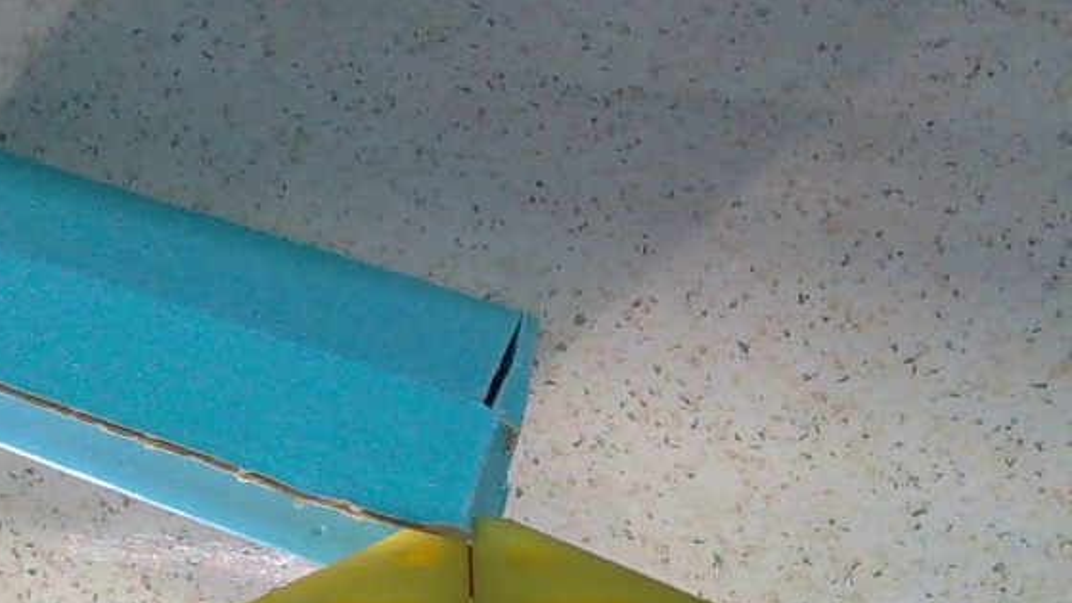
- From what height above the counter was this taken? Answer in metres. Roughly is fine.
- 0.24 m
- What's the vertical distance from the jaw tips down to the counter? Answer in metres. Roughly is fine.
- 0.14 m
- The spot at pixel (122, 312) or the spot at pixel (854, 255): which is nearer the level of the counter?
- the spot at pixel (854, 255)
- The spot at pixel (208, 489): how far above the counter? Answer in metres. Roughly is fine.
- 0.14 m
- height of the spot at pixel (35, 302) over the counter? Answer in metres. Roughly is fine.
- 0.13 m
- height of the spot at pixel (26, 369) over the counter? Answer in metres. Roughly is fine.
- 0.14 m
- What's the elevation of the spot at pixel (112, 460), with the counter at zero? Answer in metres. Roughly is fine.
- 0.14 m
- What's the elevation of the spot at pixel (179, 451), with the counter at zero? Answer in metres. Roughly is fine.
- 0.14 m
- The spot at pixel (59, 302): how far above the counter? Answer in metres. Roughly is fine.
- 0.13 m
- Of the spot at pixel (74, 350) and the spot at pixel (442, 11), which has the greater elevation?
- the spot at pixel (74, 350)
